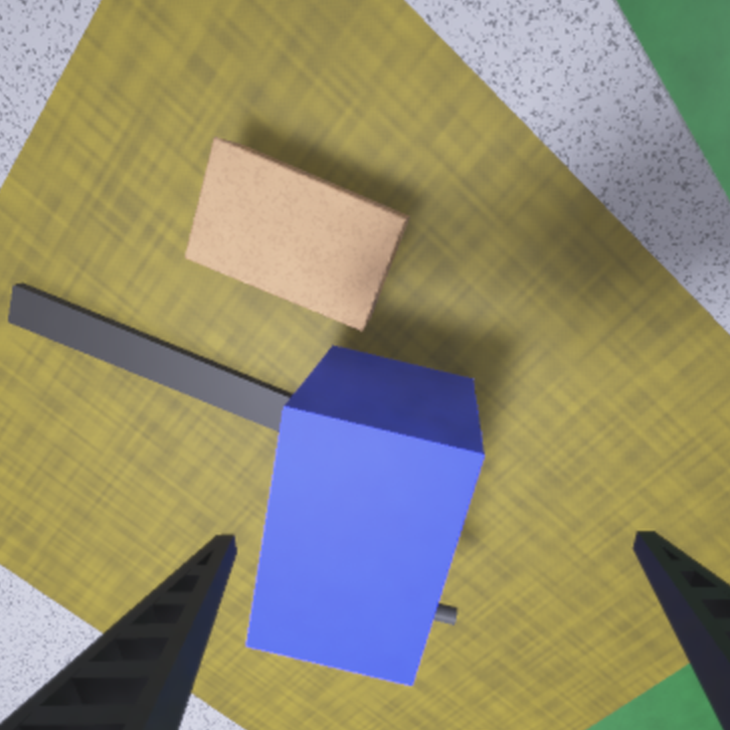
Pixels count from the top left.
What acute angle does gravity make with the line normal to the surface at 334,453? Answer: About 0 degrees
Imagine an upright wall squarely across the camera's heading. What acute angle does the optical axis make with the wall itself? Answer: About 19 degrees
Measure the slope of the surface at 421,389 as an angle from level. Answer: About 90 degrees
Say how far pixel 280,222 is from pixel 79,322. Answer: About 5.4 inches
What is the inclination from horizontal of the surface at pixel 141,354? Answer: About 0 degrees
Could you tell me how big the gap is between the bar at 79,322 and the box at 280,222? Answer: About 2.3 inches
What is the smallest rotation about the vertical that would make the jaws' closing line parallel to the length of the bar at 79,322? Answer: About 23 degrees
